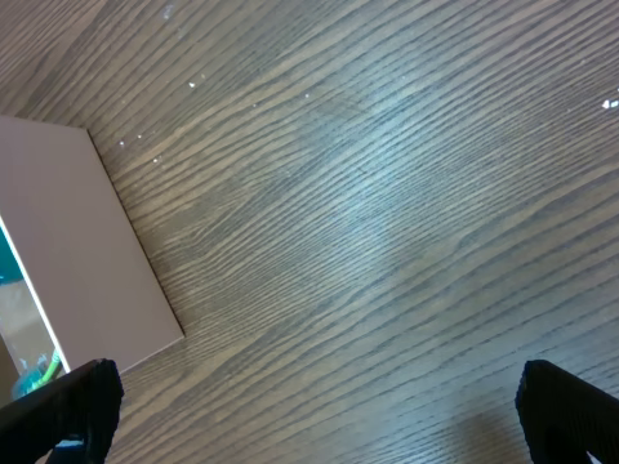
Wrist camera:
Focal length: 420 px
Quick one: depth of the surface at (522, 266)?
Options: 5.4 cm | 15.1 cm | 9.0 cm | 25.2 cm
25.2 cm
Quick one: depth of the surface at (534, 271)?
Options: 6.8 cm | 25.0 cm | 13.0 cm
25.0 cm
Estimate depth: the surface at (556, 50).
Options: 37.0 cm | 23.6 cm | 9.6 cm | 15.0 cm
23.6 cm
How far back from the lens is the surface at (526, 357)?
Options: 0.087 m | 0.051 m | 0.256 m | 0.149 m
0.256 m
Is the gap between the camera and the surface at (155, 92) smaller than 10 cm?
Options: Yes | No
No
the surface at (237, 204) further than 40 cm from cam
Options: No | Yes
No
